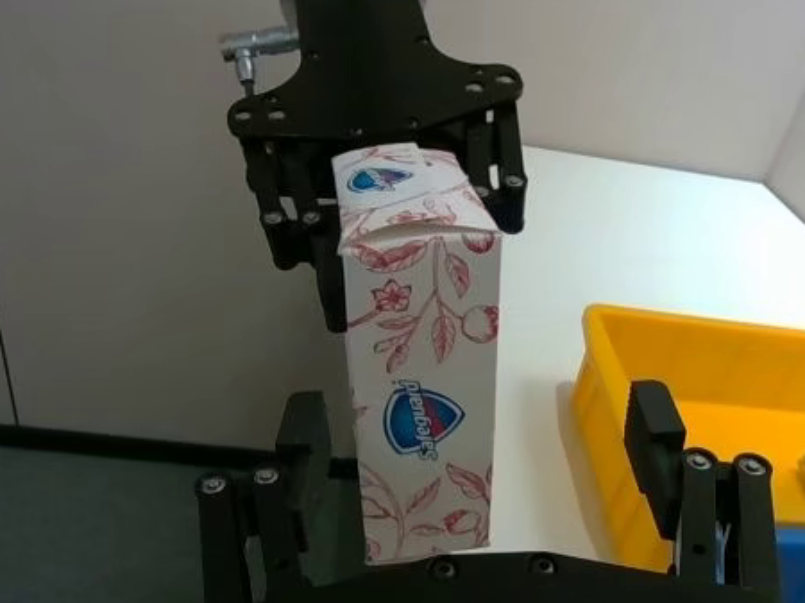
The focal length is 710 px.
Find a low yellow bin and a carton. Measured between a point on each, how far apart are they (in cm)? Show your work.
Low yellow bin: at (764, 390), depth ~ 48.9 cm
Carton: at (419, 249), depth ~ 15.2 cm
Offset in the image plane ~ 23.2 cm
Depth offset = 48.9 - 15.2 = 33.7 cm
Straight-line distance = sqrt(offset in the image plane**2 + depth offset**2) = sqrt(23.2**2 + 33.7**2) = 40.9 cm
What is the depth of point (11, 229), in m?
0.963
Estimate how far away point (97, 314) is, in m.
1.050
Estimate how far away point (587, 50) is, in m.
0.853
